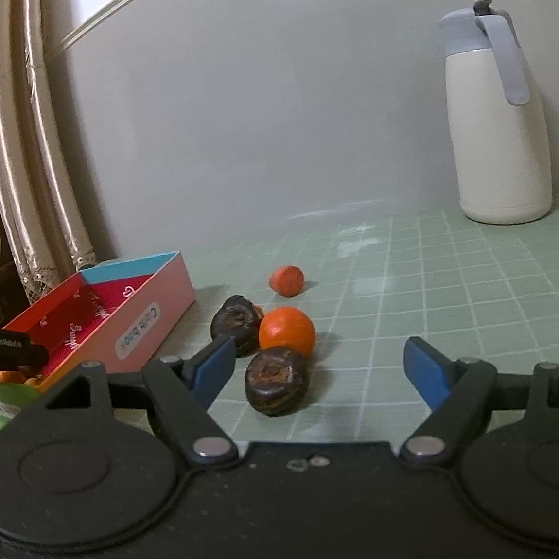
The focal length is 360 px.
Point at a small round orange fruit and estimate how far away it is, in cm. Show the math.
Position in the image: (287, 327)
Edge pixels: (260, 325), (315, 335)
Size in the image = √((315 - 260)² + (335 - 325)²) = 56 px
Real size ≈ 3.8 cm
Depth = focal length × real size / size in the image = 360 × 3.8 / 56 = 24.4 cm
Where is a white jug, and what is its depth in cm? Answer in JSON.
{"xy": [495, 108], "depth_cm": 34.5}
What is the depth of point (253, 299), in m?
0.362
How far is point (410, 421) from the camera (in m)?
0.173
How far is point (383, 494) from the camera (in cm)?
4.6
